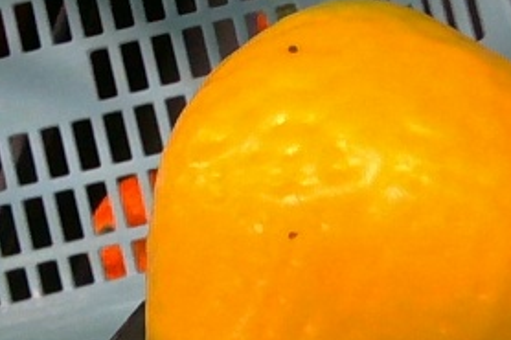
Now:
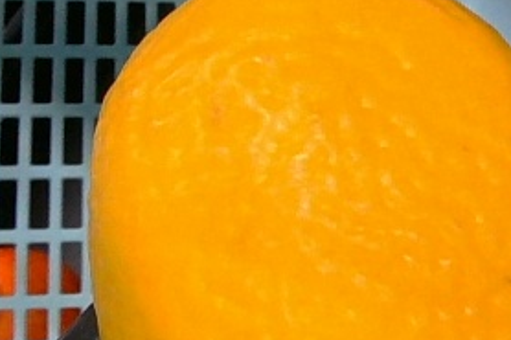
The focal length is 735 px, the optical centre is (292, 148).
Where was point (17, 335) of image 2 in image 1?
hidden
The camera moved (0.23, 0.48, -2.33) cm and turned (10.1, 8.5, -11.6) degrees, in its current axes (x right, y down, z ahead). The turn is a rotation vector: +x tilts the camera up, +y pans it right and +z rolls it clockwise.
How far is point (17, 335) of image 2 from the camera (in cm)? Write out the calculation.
In image 1: hidden, so can't triangulate
Depth by eye ≈ 31.6 cm
